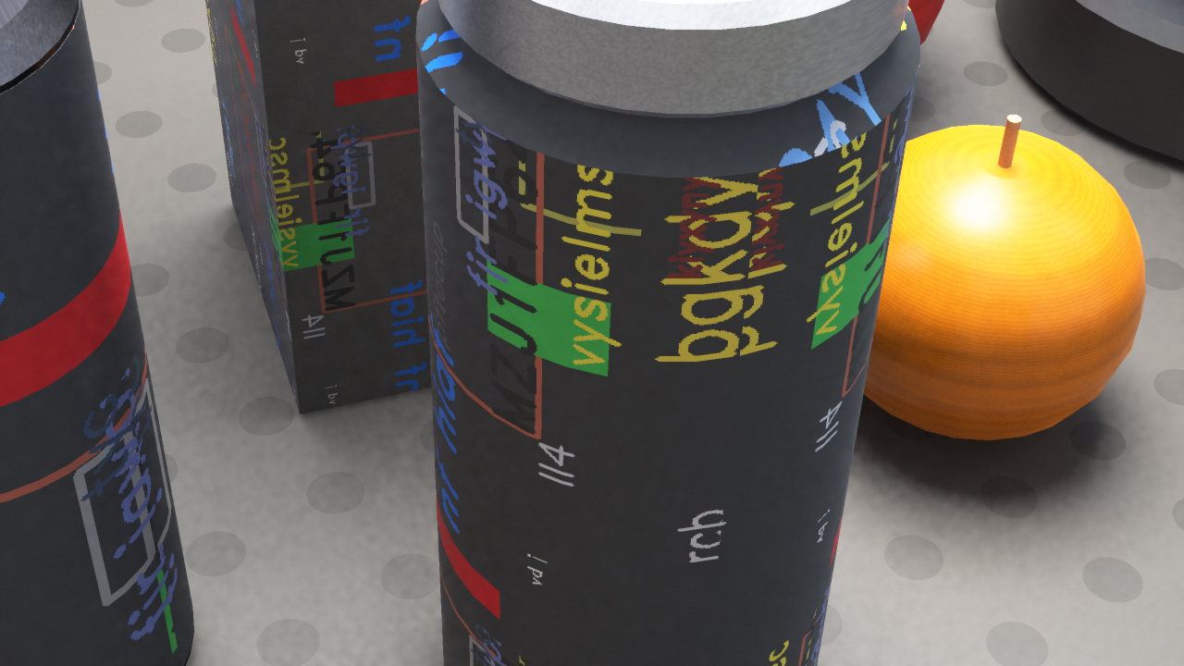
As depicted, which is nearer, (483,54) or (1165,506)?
(483,54)

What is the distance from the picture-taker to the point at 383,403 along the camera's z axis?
0.370m

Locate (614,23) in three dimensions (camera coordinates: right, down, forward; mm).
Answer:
(2, -33, 201)

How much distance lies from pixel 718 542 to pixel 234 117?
0.164m

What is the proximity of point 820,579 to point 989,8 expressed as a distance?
24.8 centimetres

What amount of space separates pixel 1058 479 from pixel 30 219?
0.680ft

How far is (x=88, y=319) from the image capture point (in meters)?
0.254

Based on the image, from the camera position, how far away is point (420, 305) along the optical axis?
1.173ft

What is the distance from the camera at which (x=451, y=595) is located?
28.8cm

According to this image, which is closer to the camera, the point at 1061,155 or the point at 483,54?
the point at 483,54

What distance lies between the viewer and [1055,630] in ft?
1.086

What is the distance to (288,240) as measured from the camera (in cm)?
33.7

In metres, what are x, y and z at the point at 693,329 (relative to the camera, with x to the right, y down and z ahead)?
(0.012, 0.000, 0.226)

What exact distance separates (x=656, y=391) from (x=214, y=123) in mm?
234

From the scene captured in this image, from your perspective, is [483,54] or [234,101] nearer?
[483,54]

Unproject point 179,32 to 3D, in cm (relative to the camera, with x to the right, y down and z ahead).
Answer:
(-10.3, -7.5, 46.7)

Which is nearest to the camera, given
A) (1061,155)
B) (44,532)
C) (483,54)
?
(483,54)

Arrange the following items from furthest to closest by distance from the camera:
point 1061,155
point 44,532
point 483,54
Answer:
point 1061,155
point 44,532
point 483,54

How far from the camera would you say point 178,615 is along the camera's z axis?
0.307 metres

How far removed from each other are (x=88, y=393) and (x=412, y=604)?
9.1cm

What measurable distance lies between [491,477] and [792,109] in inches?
2.85

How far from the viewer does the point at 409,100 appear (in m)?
0.325

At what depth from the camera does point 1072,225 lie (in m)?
0.332
